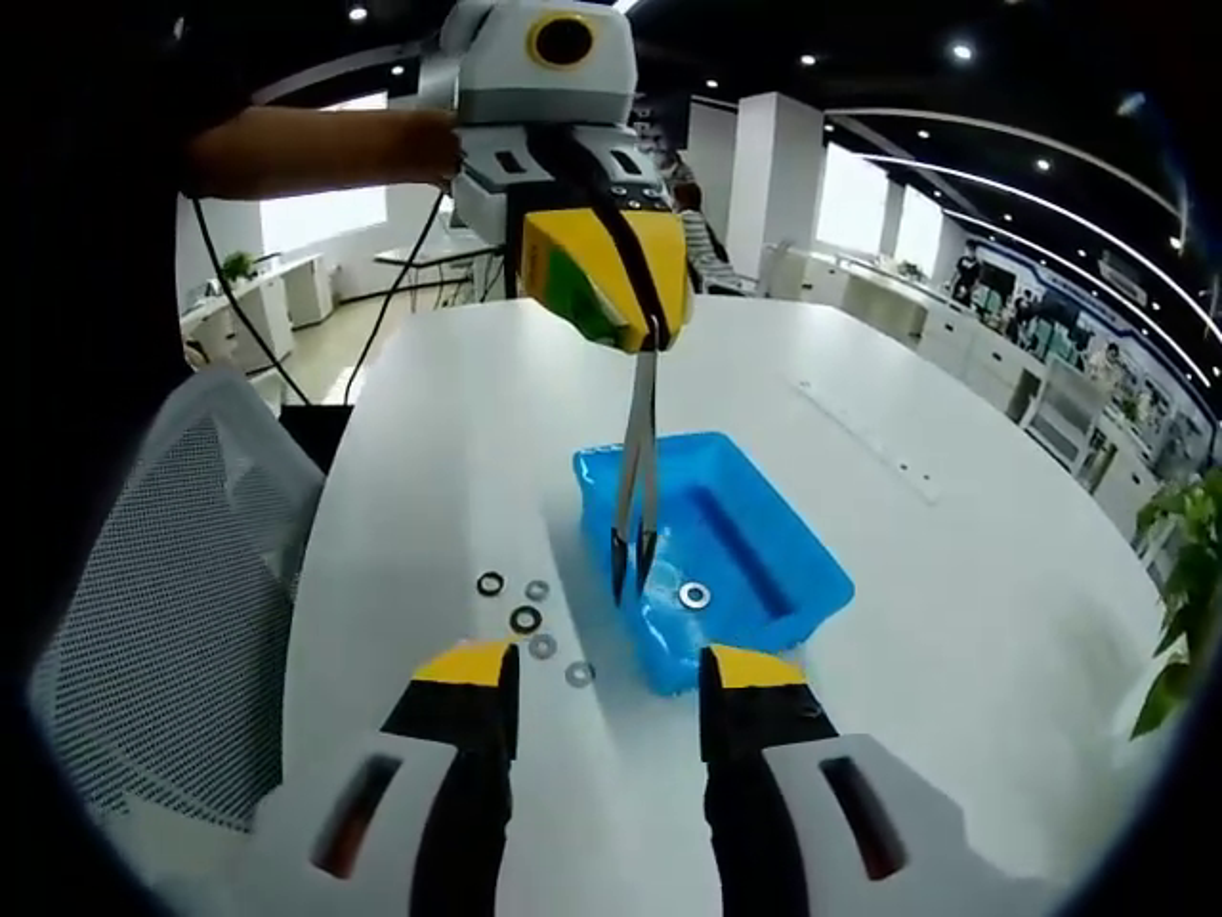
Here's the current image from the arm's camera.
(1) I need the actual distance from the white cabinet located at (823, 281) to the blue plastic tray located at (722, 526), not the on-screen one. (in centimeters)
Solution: 327.8
